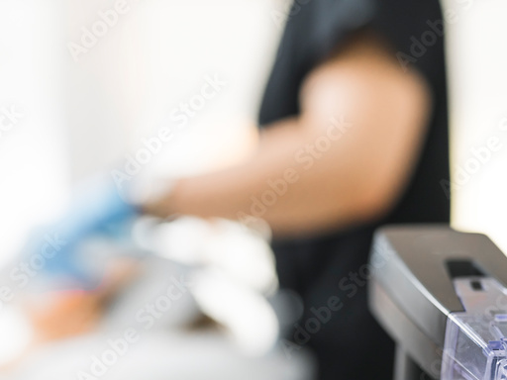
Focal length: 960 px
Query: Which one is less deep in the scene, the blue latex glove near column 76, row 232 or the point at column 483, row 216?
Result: Of the blue latex glove near column 76, row 232 and the point at column 483, row 216, the shallower in depth is the blue latex glove near column 76, row 232.
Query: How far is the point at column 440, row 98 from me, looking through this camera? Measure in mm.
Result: The photo places the point at column 440, row 98 at a depth of 1069 millimetres.
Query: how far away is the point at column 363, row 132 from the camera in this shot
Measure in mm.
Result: The distance from the camera to the point at column 363, row 132 is 1023 millimetres.
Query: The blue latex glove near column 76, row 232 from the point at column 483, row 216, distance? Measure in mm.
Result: The blue latex glove near column 76, row 232 and the point at column 483, row 216 sit about 827 millimetres from each other.
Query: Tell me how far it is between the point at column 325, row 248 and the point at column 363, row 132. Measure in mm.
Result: The estimated distance from the point at column 363, row 132 to the point at column 325, row 248 is 155 millimetres.
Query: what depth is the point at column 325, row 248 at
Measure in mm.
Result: The distance from the camera to the point at column 325, row 248 is 1121 millimetres.
